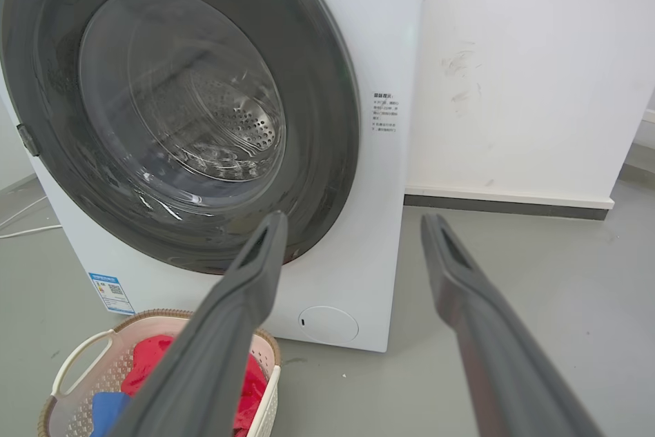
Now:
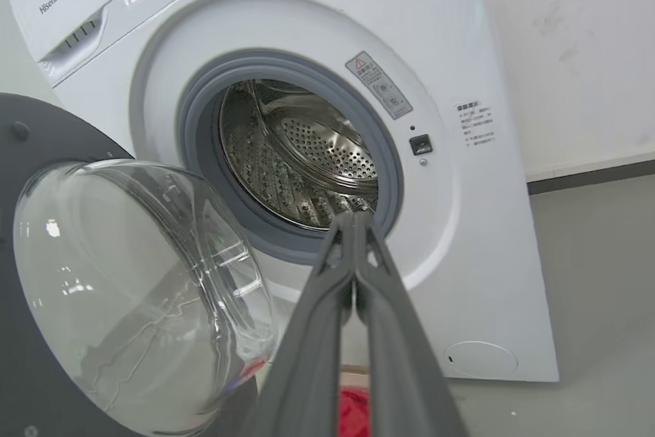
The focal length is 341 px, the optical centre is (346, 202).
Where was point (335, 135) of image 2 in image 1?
[245, 97]
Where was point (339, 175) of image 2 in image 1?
[237, 136]
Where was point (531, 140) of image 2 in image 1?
[414, 159]
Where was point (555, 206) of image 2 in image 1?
[417, 218]
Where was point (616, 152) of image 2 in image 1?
[471, 187]
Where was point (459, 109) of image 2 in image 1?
[375, 96]
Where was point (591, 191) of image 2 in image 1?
[445, 214]
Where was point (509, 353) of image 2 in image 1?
[355, 322]
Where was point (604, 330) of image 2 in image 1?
[429, 319]
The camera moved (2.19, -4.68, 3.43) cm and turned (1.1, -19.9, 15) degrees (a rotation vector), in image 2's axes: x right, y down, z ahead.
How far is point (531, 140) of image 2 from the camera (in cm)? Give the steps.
Same point in image 1: (414, 159)
Lens distortion: small
With the camera's turn undone = (414, 159) rotated by (-1.1, 19.9, -15) degrees = (535, 125)
Shift in y = 125 - 140 = -15 px
Pixels from centre = 125 - 202 = -77 px
Depth = (focal length × move down - pixels from centre × move ahead) / shift = (341 × (-4.68) - (-77) × 3.43) / (-15) = (-1595.88 - (-264.11)) / (-15) = -1331.77 / (-15) = 88.8 cm
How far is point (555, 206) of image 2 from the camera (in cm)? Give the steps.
Same point in image 1: (417, 218)
Lens distortion: small
With the camera's turn undone = (417, 218) rotated by (-1.1, 19.9, -15) degrees = (558, 189)
Shift in y = 189 - 206 = -17 px
Pixels from centre = 189 - 202 = -13 px
Depth = (focal length × move down - pixels from centre × move ahead) / shift = (341 × (-4.68) - (-13) × 3.43) / (-17) = (-1595.88 - (-44.59)) / (-17) = -1551.29 / (-17) = 91.3 cm
